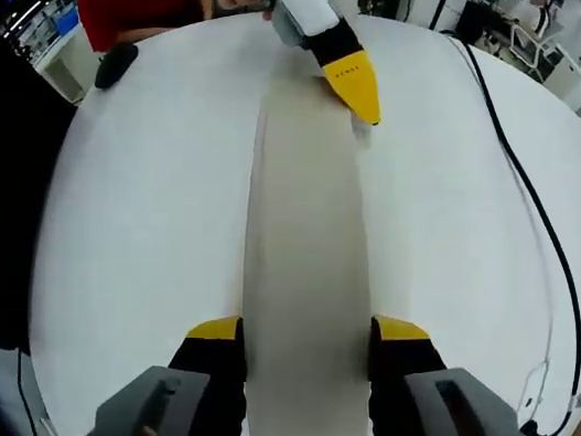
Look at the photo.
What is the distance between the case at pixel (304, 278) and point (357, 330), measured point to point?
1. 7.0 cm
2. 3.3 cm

2.

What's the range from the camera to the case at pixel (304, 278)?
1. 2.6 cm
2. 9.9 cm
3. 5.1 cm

2.

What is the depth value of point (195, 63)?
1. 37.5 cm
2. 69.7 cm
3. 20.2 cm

3.

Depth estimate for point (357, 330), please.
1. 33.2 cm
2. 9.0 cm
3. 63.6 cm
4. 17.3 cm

2.

